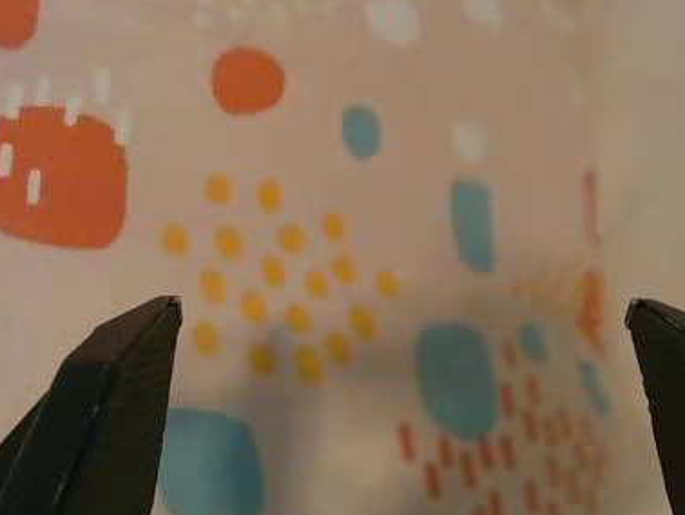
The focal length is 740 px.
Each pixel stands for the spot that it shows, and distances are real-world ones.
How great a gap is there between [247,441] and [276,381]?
0.016 metres

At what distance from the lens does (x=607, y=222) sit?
248mm

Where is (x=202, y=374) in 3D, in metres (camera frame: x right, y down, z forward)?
(-0.033, 0.027, 0.174)

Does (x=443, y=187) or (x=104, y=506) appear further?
(x=443, y=187)

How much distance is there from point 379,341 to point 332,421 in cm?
2.4

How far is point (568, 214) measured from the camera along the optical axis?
23.9 centimetres

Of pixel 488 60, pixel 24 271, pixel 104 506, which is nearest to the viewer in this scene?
pixel 104 506

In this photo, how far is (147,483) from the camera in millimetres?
94

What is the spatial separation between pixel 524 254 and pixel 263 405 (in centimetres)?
9.3

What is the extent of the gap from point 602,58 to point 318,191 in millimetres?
139

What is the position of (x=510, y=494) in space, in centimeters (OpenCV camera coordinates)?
(4.5, 6.3, 19.7)

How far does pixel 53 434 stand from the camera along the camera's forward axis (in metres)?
0.076

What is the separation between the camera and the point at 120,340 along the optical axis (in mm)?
92

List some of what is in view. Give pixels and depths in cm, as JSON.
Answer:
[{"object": "spotted fabric", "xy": [307, 263], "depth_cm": 19.2}]

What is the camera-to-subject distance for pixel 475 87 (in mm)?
234

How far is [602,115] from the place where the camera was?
26.4cm

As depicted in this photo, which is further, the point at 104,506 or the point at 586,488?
the point at 586,488

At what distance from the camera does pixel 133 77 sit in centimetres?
18.7
